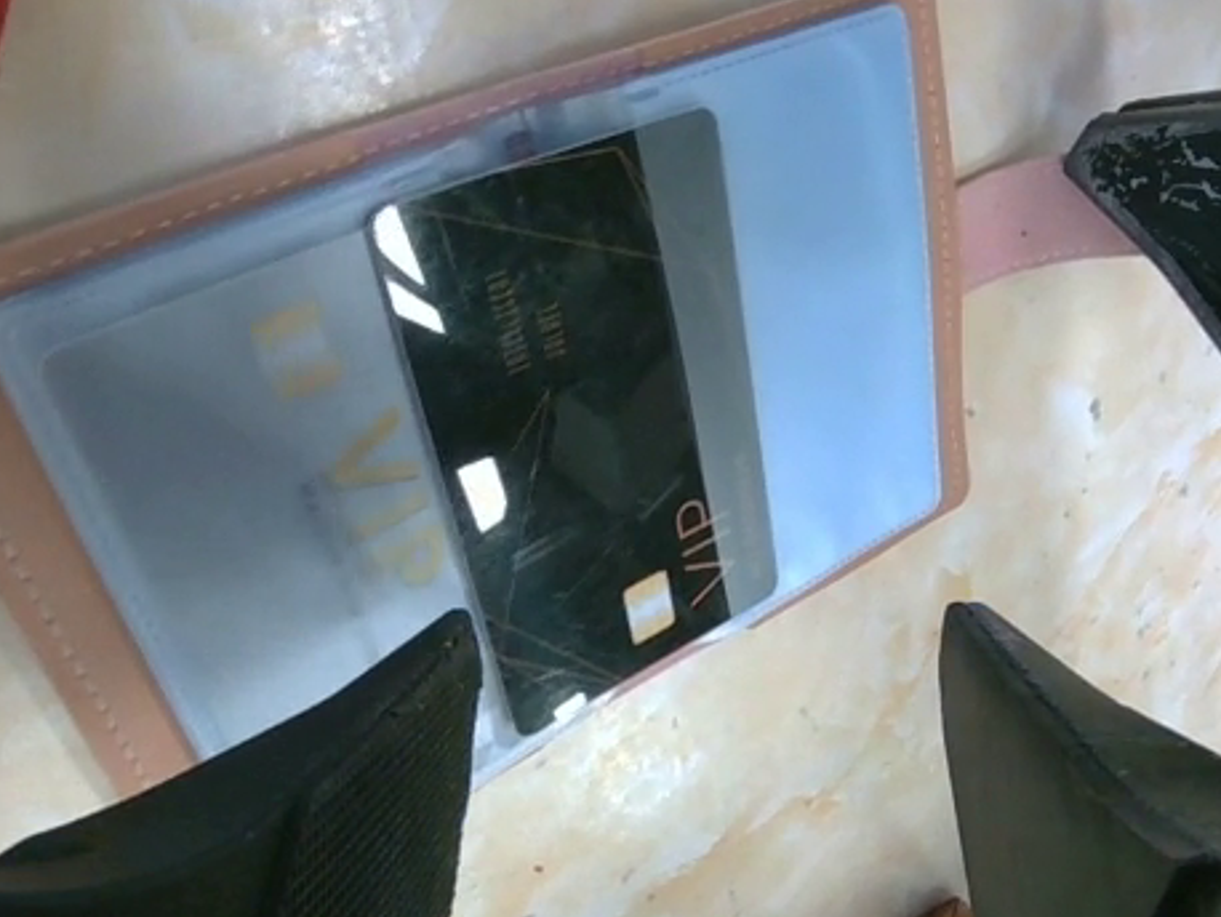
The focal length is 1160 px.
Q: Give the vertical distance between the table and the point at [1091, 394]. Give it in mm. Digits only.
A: 0
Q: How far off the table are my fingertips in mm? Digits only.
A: 47
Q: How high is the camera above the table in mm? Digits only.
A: 150
